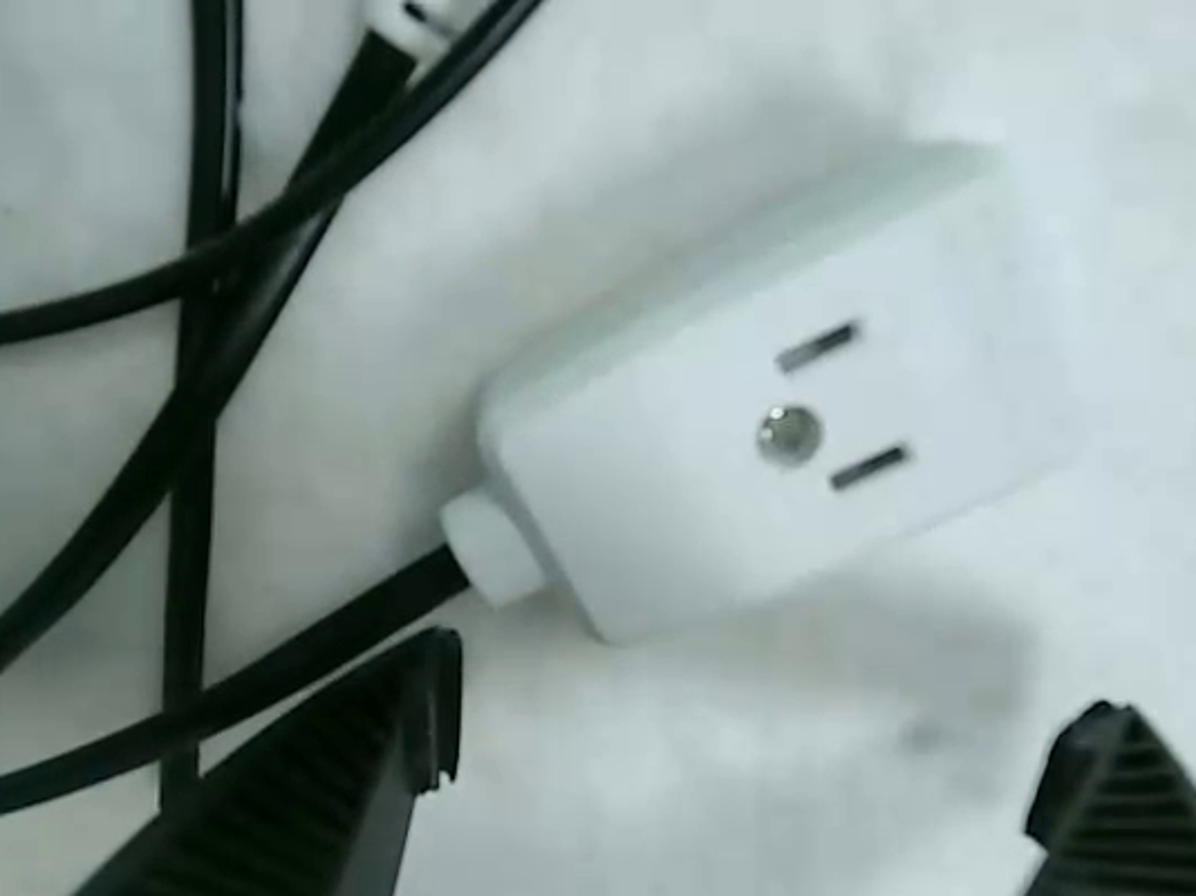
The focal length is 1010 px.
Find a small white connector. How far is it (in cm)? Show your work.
Position in the image: (829, 381)
Edge pixels: (452, 548), (1031, 284)
Size in pixels = √((1031 - 452)² + (548 - 284)²) = 636 px
True size ≈ 5.6 cm
Depth = focal length × true size / size in pixels = 1010 × 5.6 / 636 = 8.9 cm
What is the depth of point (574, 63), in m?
0.103
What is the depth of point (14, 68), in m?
0.104
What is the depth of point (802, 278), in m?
0.087
